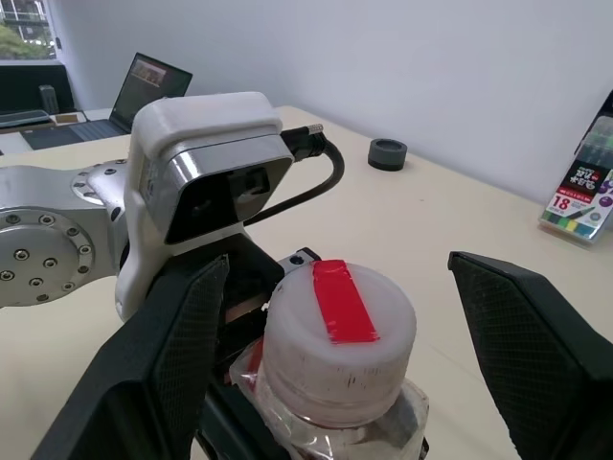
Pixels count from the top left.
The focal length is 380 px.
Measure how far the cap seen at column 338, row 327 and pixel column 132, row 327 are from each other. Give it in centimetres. 5.0 centimetres
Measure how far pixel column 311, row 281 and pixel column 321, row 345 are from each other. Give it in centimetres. 2.6 centimetres
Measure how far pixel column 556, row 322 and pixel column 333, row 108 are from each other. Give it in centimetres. 85.1 centimetres
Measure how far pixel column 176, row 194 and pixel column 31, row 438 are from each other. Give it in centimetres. 24.0 centimetres
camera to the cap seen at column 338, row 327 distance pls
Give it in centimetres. Looks like 9.6 centimetres.
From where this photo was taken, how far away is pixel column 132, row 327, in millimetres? Its depth is about 67 millimetres.
